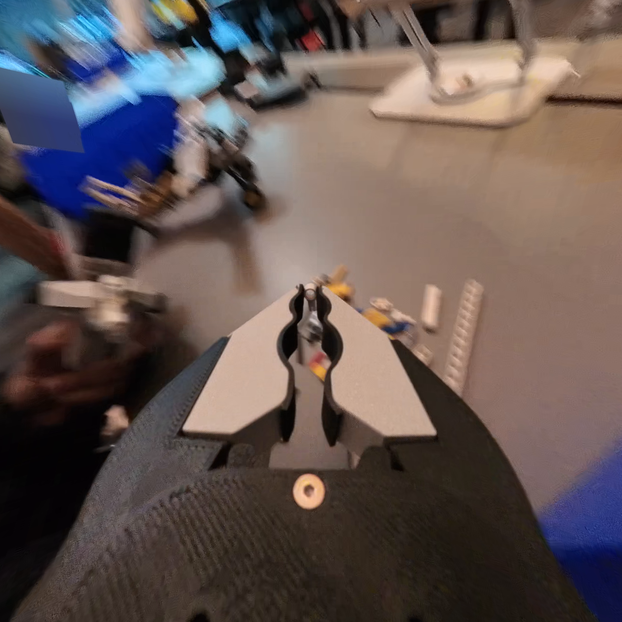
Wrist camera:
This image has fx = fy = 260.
- Which one is farther, camera-wise: the long white beam @ x=464, y=333 or the wheeled model @ x=215, y=168?
[A] the wheeled model
[B] the long white beam
- [A] the wheeled model
- Need the farther of point x=579, y=383 and point x=356, y=320 from the camera.
[A] point x=579, y=383
[B] point x=356, y=320
- [A] point x=579, y=383
- Point x=140, y=262 vs point x=407, y=217: is the first one nearer the camera?
[A] Yes
[B] No
- [B] No
- Who's closer to the camera, point x=617, y=139 or point x=196, y=6?
[A] point x=617, y=139
[B] point x=196, y=6
- [A] point x=617, y=139
- Please report the distance between the lens and point x=163, y=249.
[A] 17.2 cm
[B] 56.3 cm
[C] 37.9 cm
[D] 25.6 cm
- [C] 37.9 cm
- The wheeled model @ x=215, y=168 and point x=617, y=139: distance?
[A] 28.0 cm
[B] 67.9 cm
[C] 43.6 cm
- [C] 43.6 cm
- Compute the norm of the vector from point x=579, y=383 to point x=140, y=262.
[A] 47.9 cm
[B] 212.2 cm
[C] 78.7 cm
[D] 129.2 cm
- [A] 47.9 cm
- What's the as-the-crow-flies distance from point x=356, y=320 to the long white beam @ x=464, y=333?
[A] 13.2 cm
[B] 7.0 cm
- [A] 13.2 cm
